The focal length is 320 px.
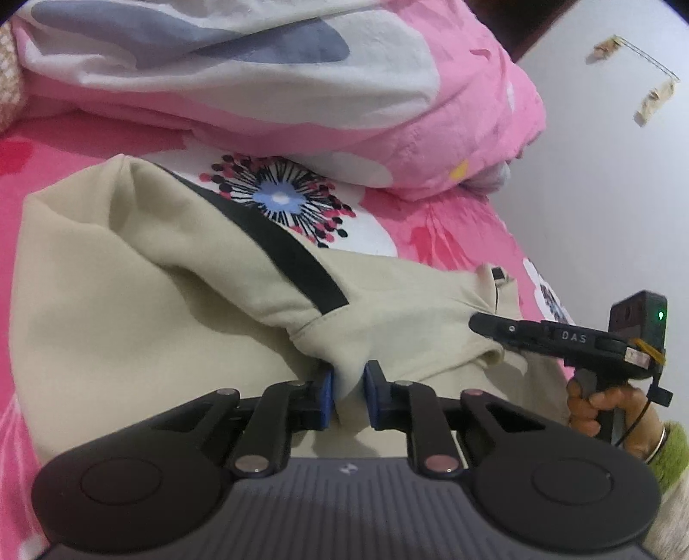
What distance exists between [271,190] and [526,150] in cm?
162.4

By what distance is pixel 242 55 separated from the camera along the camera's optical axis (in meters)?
0.15

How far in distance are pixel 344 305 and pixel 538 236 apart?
4.913 ft

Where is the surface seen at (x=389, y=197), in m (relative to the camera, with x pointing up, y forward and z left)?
(0.116, 0.365, -0.050)

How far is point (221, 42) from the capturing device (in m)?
0.14

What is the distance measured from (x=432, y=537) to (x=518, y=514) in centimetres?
1.6

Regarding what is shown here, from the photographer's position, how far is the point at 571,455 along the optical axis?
0.05 meters

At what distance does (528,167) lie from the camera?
1.34 metres

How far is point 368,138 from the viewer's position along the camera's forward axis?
0.23 metres

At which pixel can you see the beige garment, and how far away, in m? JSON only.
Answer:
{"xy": [129, 310], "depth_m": 0.114}

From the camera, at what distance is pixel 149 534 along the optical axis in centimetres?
3.4

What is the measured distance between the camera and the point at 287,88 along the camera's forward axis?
6.81 inches

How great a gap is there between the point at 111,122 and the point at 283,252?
19.9cm

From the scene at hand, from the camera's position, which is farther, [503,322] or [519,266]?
[519,266]

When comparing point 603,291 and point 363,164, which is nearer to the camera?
point 363,164

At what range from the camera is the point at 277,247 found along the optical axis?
139 mm

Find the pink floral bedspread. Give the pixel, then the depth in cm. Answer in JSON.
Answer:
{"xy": [452, 233], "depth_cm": 42.5}

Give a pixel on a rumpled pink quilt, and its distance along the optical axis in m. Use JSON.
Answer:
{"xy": [388, 108], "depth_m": 0.214}

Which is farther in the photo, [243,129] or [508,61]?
[508,61]

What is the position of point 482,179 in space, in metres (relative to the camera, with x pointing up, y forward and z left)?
(0.244, 0.602, -0.288)
